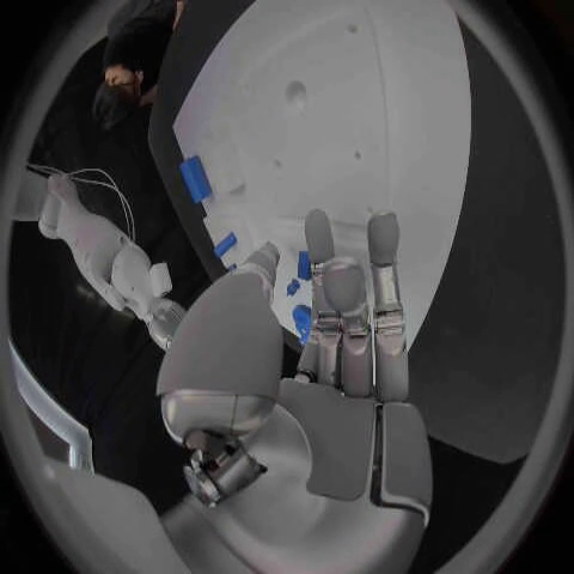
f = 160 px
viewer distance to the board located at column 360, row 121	7.2 cm
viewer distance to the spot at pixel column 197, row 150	20.1 cm
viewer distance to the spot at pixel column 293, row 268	20.8 cm
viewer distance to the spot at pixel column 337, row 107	7.4 cm
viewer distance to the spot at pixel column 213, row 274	57.3 cm
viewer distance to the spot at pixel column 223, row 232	27.4 cm
